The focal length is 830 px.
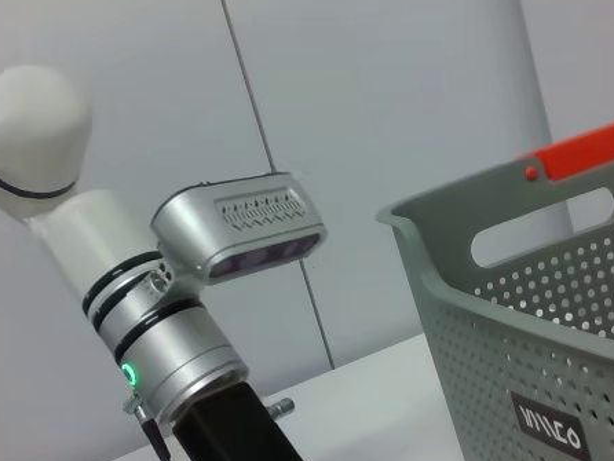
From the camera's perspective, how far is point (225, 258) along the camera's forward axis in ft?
1.47

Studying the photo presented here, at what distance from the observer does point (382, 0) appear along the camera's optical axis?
83.4cm

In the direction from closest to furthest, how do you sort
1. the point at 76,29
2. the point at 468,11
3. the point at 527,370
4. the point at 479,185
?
the point at 527,370
the point at 479,185
the point at 76,29
the point at 468,11

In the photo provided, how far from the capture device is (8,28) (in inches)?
28.73

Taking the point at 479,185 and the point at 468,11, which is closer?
the point at 479,185

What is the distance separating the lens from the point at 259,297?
2.748ft

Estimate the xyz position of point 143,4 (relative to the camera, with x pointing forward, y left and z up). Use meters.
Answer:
(0.762, 0.149, 0.205)

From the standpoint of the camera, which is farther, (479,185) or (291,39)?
(291,39)

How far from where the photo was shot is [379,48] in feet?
2.76

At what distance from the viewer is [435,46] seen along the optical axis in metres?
0.86

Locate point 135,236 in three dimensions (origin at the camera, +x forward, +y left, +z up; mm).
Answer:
(502, 104, -3)

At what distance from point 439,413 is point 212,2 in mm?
424

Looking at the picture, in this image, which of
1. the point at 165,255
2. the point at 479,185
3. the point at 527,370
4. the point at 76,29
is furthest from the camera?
the point at 76,29

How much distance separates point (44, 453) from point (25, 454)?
17mm

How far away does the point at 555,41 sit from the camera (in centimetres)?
82.4

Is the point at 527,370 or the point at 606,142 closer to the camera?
the point at 527,370

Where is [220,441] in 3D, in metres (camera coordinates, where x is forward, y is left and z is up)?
(0.436, 0.045, -0.111)

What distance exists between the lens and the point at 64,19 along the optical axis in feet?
2.44

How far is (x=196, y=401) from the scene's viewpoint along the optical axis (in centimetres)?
44.9

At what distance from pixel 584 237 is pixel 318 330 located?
0.34 m

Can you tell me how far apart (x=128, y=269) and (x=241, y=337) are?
14.42 inches

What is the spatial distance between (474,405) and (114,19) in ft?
1.60

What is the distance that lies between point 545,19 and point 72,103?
1.676 feet
